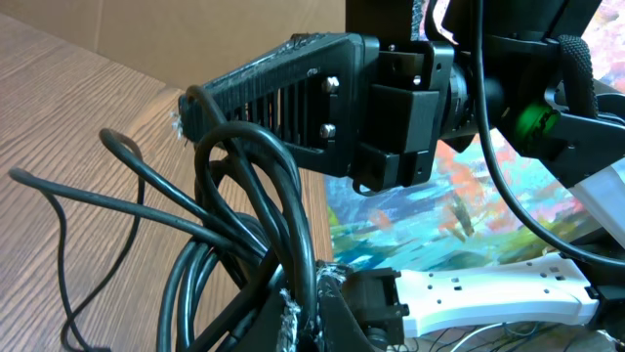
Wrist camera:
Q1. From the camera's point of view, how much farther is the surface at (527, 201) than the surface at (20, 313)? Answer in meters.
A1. 0.790m.

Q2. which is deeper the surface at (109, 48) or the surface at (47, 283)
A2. The surface at (109, 48).

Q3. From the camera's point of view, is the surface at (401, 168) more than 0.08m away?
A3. Yes.

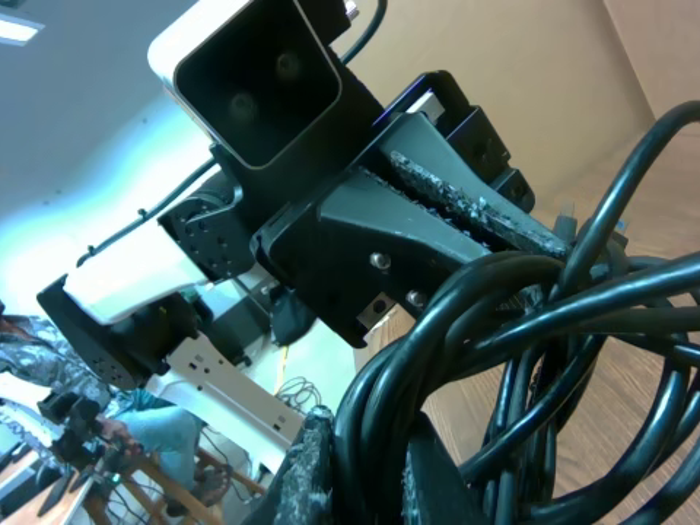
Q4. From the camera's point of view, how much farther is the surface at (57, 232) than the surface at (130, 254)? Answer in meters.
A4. 3.113m.

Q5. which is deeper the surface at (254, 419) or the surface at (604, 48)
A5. The surface at (604, 48).

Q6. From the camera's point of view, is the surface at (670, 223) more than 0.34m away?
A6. Yes.

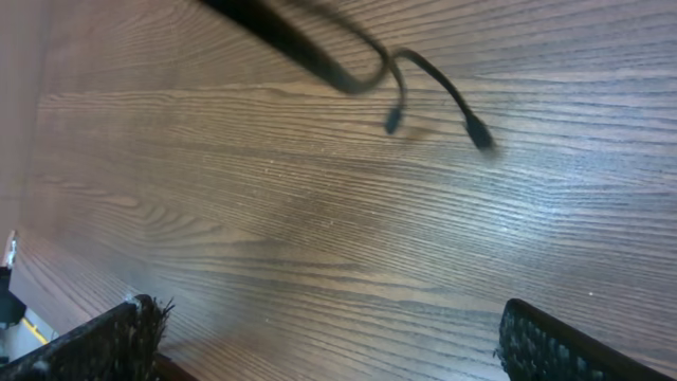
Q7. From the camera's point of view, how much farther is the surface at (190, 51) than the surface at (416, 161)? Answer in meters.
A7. 0.175m.

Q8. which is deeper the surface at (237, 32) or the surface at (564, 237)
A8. The surface at (237, 32).

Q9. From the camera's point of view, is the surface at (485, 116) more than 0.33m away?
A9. No.

